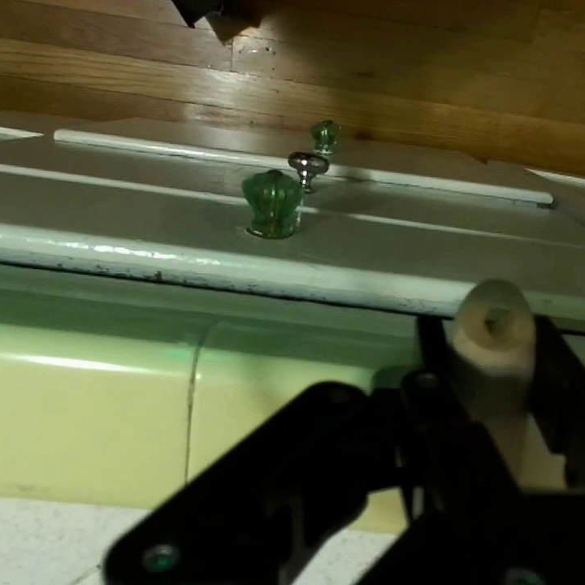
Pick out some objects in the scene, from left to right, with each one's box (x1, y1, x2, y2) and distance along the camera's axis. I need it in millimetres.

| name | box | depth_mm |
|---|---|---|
| green glass knob | [242, 170, 303, 239] | 293 |
| silver metal knob | [288, 152, 330, 193] | 429 |
| green glass knob | [311, 120, 340, 156] | 599 |

